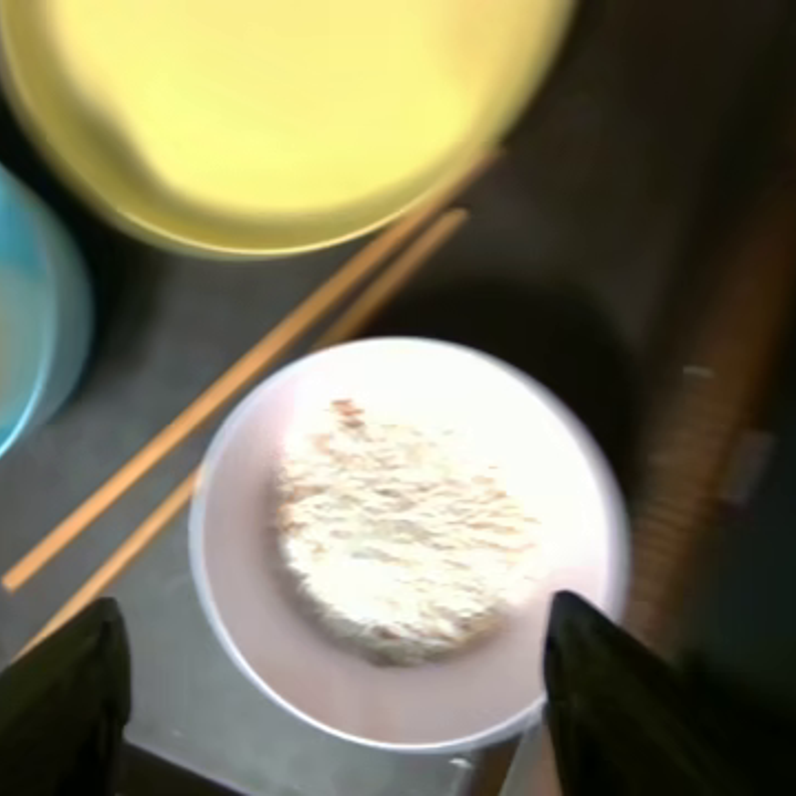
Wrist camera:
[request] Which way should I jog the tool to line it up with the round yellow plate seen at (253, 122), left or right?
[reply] The round yellow plate seen at (253, 122)? left.
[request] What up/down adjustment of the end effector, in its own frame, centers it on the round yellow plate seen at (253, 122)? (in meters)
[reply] Go 0.05 m up.
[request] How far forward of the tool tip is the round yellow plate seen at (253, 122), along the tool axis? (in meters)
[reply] About 0.19 m, forward only.
